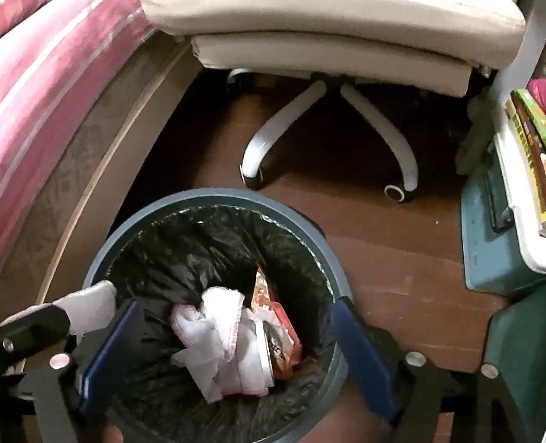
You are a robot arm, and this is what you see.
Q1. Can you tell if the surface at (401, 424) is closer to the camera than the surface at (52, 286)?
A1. Yes

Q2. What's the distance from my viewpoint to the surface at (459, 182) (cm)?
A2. It's about 61.5 centimetres away.

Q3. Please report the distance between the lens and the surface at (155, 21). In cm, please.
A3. It's about 26.4 centimetres away.

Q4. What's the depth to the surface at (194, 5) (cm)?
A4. Estimated at 22.9 centimetres.

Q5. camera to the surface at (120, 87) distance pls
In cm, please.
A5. 39.2 centimetres, roughly.

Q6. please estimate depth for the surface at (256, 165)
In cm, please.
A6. 58.2 centimetres or so.

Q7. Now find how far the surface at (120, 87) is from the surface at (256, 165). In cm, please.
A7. Just about 30.8 centimetres.

